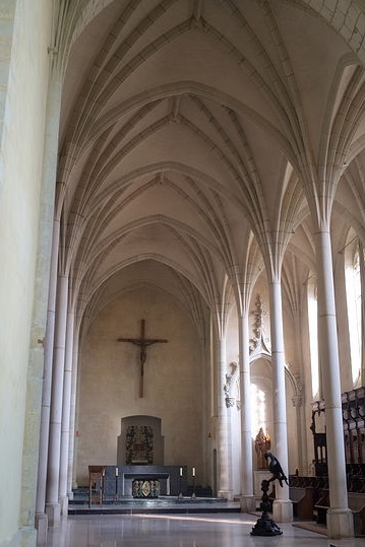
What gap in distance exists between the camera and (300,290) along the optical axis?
27697 mm

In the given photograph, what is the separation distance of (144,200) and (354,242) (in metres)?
7.41

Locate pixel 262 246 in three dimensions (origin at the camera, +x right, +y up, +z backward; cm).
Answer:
(226, 77, -1817)

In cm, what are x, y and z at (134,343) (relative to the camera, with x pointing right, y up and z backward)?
(-232, -340, -3157)

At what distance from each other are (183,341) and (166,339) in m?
0.90

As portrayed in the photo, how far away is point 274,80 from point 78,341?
18.7 metres

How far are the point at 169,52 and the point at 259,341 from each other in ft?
50.4

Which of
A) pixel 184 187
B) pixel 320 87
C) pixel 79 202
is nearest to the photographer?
pixel 320 87

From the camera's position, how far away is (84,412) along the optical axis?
101 feet

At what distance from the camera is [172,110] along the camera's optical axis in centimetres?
1793

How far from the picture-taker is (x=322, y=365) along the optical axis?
13.7 meters

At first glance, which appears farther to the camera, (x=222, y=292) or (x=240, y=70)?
(x=222, y=292)

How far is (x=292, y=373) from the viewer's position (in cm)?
2752

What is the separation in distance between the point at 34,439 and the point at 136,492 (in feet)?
66.6

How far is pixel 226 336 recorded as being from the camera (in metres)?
27.4

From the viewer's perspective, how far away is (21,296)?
20.8ft

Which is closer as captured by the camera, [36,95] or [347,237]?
[36,95]

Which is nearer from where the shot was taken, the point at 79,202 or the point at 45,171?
the point at 45,171

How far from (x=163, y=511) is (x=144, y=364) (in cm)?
1116

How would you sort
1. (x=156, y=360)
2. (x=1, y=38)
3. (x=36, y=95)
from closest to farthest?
(x=1, y=38)
(x=36, y=95)
(x=156, y=360)

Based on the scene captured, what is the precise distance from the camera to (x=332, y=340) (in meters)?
13.7

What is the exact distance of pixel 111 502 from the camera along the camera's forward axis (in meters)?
23.8

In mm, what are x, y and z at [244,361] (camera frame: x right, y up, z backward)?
(2066, -2944, -21585)
